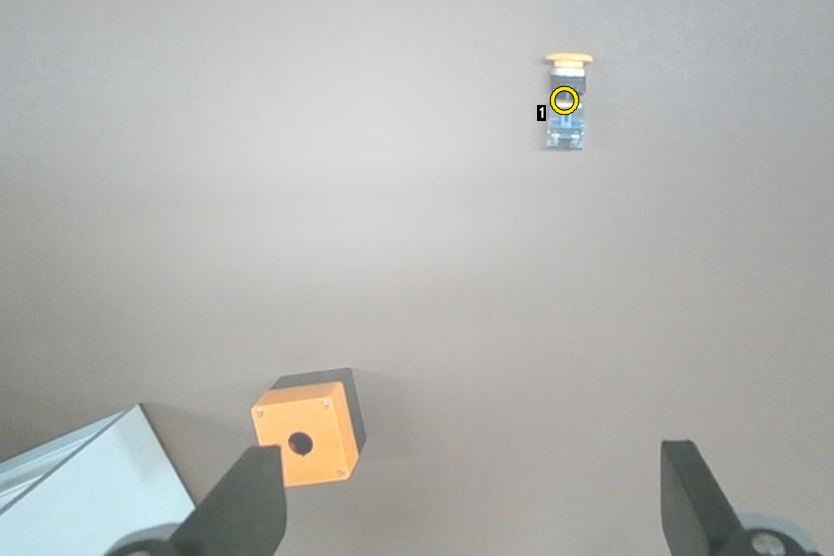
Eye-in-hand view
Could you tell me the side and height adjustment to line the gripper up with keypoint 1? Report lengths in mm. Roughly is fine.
right 54mm, up 114mm
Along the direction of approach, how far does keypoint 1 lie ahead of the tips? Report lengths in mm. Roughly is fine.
approx. 365mm
